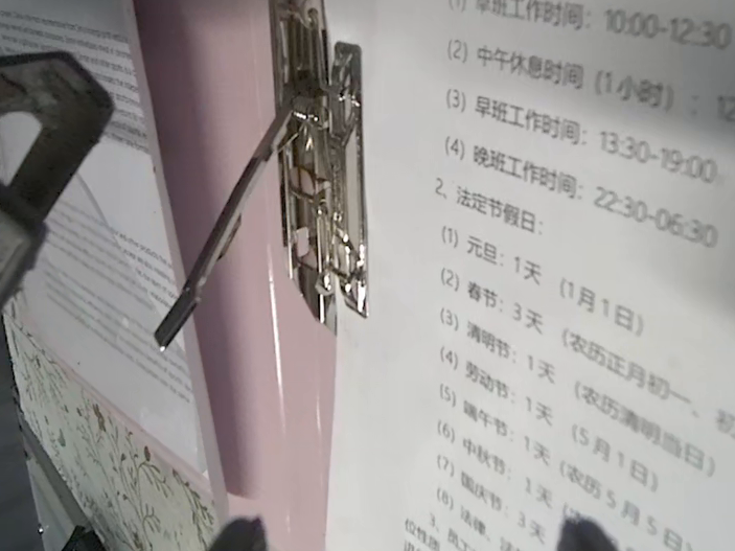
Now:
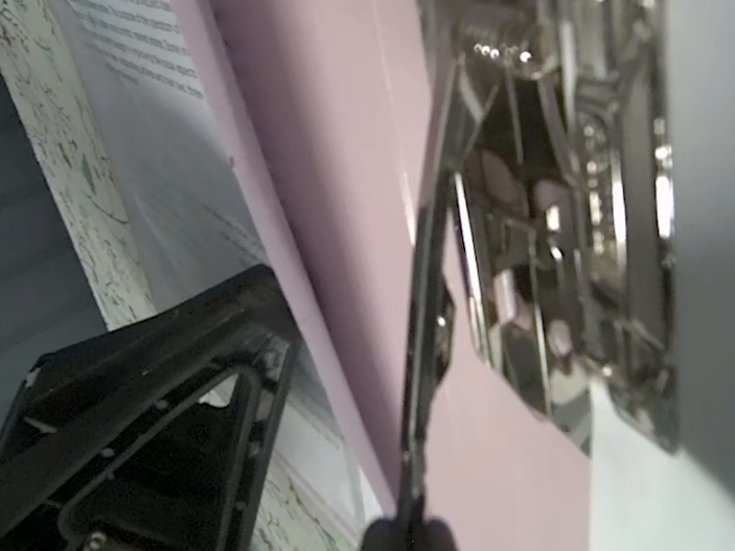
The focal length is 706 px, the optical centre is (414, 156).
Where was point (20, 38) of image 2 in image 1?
out of view
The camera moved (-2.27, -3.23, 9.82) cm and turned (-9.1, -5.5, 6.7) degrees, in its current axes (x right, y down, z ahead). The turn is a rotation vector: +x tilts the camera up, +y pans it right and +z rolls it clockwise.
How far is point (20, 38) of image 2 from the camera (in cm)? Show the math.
In image 1: out of view, so can't triangulate
Depth by eye: about 37.9 cm
